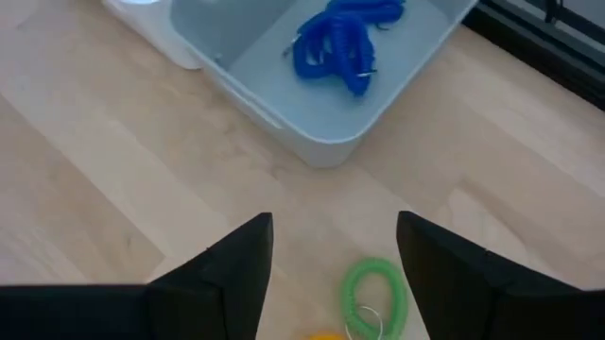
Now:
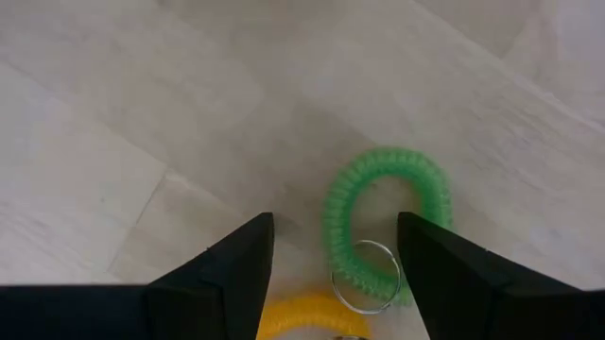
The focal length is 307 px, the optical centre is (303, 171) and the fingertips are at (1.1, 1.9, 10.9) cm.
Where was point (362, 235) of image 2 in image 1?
[362, 304]
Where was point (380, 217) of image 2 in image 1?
[371, 294]
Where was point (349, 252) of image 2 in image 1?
[354, 311]
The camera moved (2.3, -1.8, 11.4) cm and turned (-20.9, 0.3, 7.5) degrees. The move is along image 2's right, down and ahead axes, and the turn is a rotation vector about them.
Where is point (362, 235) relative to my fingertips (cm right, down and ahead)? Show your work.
Same point in image 1: (362, 304)
Lens distortion: small
Corrected for the turn = (362, 304) rotated by (20.9, -0.3, -7.5) degrees = (364, 177)
Disparity in y = 177 - 235 = -58 px
Pixels from centre = 177 - 171 = 6 px
Depth = (focal length · move down - pixels from centre · move ahead) / disparity = (307 · (-1.8) - 6 · 11.4) / (-58) = (-552.6 - 68.4) / (-58) = -621 / (-58) = 10.7 cm
Right of the camera = (x - centre x) · depth / focal length = (362 - 303) · 10.7 / 307 = 2.1 cm
Down from the camera = (y - centre y) · depth / focal length = (235 - 171) · 10.7 / 307 = 2.2 cm
Offset = (right, down, depth) - fingertips = (2.1, 2.2, 10.7) - (1.1, 1.9, 10.9) = (1.0, 0.3, -0.2) cm
Would the fingertips close on that exact spot? yes
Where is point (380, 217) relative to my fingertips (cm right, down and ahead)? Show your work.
Same point in image 1: (371, 294)
Lens distortion: small
Corrected for the turn = (371, 294) rotated by (20.9, -0.3, -7.5) degrees = (372, 167)
Disparity in y = 167 - 217 = -50 px
Pixels from centre = 167 - 171 = -4 px
Depth = (focal length · move down - pixels from centre · move ahead) / disparity = (307 · (-1.8) - (-4) · 11.4) / (-50) = (-552.6 - (-45.6)) / (-50) = -507 / (-50) = 10.1 cm
Right of the camera = (x - centre x) · depth / focal length = (380 - 303) · 10.1 / 307 = 2.5 cm
Down from the camera = (y - centre y) · depth / focal length = (217 - 171) · 10.1 / 307 = 1.5 cm
Offset = (right, down, depth) - fingertips = (2.5, 1.5, 10.1) - (1.1, 1.9, 10.9) = (1.4, -0.4, -0.8) cm
Would the fingertips close on that exact spot? yes
